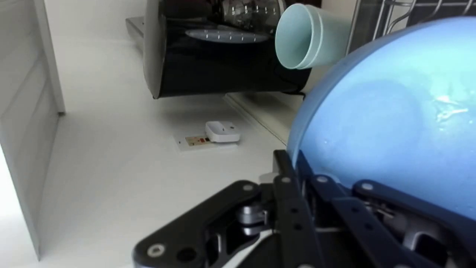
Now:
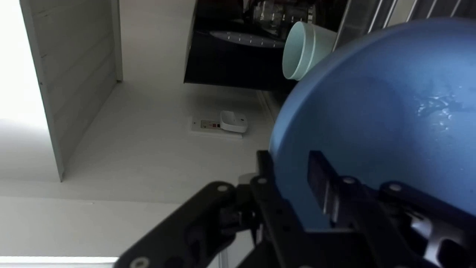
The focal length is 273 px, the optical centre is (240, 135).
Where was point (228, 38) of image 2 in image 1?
[206, 36]
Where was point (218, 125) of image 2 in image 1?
[206, 140]
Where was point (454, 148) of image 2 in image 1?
out of view
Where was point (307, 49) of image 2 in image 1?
[316, 30]
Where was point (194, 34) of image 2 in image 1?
[167, 37]
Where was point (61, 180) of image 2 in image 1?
[39, 258]
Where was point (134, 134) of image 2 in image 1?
[113, 171]
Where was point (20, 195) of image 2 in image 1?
out of view
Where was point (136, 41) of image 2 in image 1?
[63, 67]
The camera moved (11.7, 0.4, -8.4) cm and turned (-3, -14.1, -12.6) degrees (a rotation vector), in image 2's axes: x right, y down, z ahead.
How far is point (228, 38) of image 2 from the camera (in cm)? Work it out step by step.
Same point in image 1: (206, 36)
Lens distortion: small
With the camera's turn undone = (206, 36) rotated by (3, 14.1, 12.6) degrees = (298, 21)
Disparity in x = 298 - 228 = 70 px
Pixels from centre = 298 - 240 = 58 px
Depth = (focal length * move right - pixels from centre * move ahead) / disparity = (273 * 11.7 - 58 * (-8.4)) / 70 = (3194.1 - (-487.2)) / 70 = 3681.3 / 70 = 52.6 cm
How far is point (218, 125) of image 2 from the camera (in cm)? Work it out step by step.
Same point in image 1: (206, 140)
Lens distortion: small
With the camera's turn undone = (206, 140) rotated by (3, 14.1, 12.6) degrees = (274, 126)
Disparity in x = 274 - 218 = 56 px
Pixels from centre = 274 - 240 = 34 px
Depth = (focal length * move right - pixels from centre * move ahead) / disparity = (273 * 11.7 - 34 * (-8.4)) / 56 = (3194.1 - (-285.6)) / 56 = 3479.7 / 56 = 62.1 cm
